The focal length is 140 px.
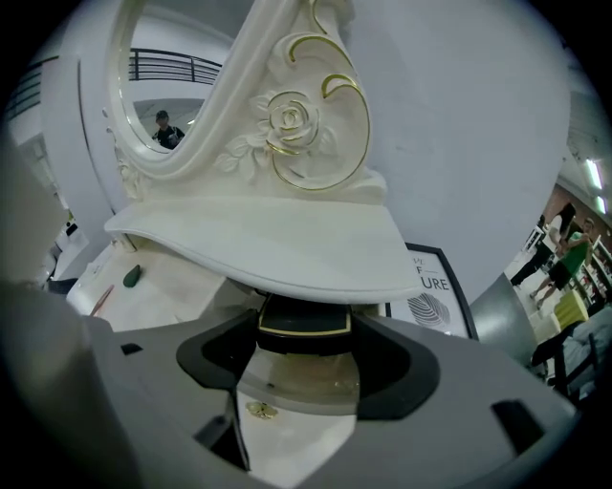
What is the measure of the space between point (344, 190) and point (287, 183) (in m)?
0.075

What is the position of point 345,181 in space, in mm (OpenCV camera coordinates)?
(46, -71, 163)

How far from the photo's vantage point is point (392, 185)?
0.201 m

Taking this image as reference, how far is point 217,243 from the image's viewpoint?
0.131m

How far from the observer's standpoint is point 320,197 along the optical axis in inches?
7.32

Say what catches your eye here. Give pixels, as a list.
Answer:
- thin red pencil [103,299]

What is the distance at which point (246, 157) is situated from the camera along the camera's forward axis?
0.171m

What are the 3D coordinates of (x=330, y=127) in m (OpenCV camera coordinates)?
(0.025, -0.121, 0.130)

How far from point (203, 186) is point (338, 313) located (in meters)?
0.283

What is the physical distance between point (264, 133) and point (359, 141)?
10.9cm

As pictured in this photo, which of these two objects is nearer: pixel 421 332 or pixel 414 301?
pixel 421 332

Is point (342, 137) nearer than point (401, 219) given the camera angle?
Yes

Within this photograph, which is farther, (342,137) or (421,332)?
(342,137)

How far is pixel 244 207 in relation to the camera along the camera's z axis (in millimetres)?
187

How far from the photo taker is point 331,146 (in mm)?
143

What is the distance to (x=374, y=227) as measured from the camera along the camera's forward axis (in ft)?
0.479

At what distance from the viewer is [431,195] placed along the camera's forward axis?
18.8 cm

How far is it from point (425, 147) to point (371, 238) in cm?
17.2
